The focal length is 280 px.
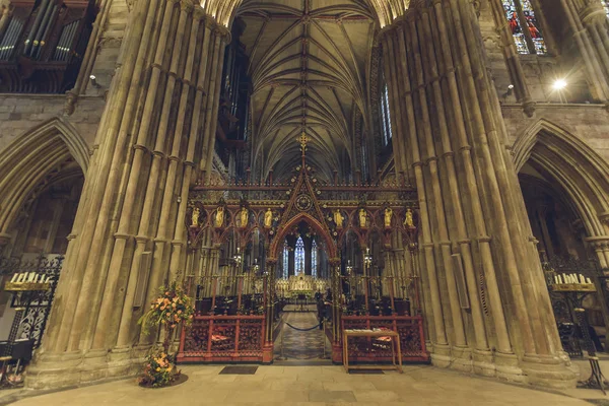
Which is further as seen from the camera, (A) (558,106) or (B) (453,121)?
(A) (558,106)

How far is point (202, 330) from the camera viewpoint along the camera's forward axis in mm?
7328

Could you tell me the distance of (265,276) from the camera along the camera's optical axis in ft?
26.0

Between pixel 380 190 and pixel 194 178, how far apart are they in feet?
19.7

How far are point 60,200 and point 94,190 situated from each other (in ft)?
26.8

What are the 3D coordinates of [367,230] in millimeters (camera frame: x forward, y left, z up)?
(8336, -1891, -832)

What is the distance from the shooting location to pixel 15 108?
393 inches

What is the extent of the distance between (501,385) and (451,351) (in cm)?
144

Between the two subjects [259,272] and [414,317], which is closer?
[414,317]

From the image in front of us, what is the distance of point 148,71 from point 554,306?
15687 mm

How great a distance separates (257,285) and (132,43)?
69.3 feet

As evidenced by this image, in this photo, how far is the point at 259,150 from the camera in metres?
30.1

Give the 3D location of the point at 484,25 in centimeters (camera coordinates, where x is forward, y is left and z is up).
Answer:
(1196, -771, 758)

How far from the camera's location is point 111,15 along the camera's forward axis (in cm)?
1178

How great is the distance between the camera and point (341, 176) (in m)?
32.8

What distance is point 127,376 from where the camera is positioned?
6.11 meters

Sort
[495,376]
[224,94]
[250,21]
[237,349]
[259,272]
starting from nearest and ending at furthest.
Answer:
[495,376], [237,349], [224,94], [250,21], [259,272]

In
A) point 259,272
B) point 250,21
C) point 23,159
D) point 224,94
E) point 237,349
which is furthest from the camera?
point 259,272

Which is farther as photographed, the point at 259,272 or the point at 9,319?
the point at 259,272

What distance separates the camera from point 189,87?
9.55 m

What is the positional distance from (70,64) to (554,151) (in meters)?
18.9

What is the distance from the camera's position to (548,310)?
20.4 feet

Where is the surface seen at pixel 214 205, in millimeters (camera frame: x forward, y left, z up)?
(8523, 2738, -77)
